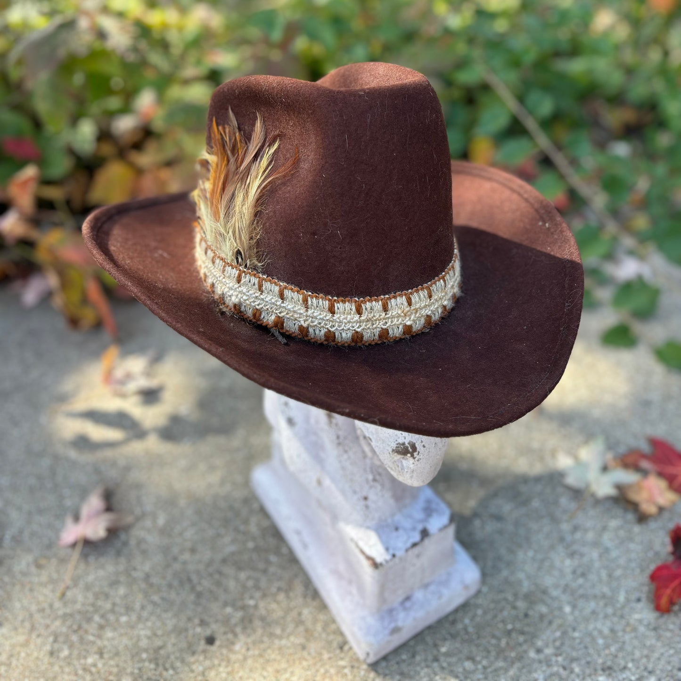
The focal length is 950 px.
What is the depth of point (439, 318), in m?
0.667
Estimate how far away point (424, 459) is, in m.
0.660
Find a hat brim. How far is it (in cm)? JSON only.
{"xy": [399, 373], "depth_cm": 62.1}
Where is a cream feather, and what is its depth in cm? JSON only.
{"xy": [236, 188], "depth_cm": 62.8}
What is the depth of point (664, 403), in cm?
102.0
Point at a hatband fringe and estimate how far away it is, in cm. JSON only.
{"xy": [325, 309], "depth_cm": 62.4}
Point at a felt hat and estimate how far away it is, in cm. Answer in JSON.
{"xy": [356, 257], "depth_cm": 61.7}
